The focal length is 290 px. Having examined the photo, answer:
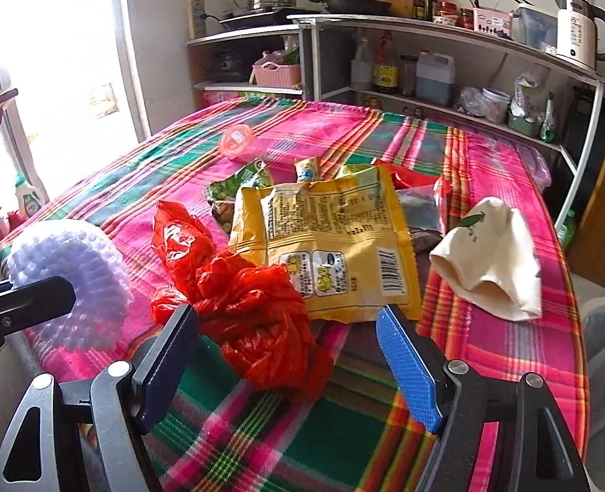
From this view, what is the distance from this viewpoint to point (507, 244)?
6.81 inches

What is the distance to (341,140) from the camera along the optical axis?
365mm

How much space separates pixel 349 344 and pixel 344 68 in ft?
4.11

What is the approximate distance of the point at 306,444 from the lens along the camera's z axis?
0.11 meters

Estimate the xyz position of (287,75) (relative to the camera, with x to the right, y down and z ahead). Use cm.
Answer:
(-5.0, -64.9, 97.4)

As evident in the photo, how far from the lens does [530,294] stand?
14.3cm

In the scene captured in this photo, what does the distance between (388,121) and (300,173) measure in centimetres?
28.1

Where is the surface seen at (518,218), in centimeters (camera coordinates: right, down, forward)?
(16.3, -1.9, 17.4)

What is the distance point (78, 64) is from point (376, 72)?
4.935 feet

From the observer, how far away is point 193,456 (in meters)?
0.10

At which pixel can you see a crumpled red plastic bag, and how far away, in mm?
(241, 305), 122 mm

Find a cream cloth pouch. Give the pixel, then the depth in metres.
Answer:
(496, 262), 0.168 metres

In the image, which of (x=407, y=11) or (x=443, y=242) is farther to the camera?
(x=407, y=11)

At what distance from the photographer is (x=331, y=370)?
0.450ft

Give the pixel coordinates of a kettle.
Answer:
(581, 30)

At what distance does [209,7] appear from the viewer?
3.514ft

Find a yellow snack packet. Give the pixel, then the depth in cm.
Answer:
(326, 238), 17.4 cm

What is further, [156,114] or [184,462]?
[156,114]

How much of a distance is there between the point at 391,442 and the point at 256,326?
0.09 metres

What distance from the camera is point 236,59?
1.17 meters
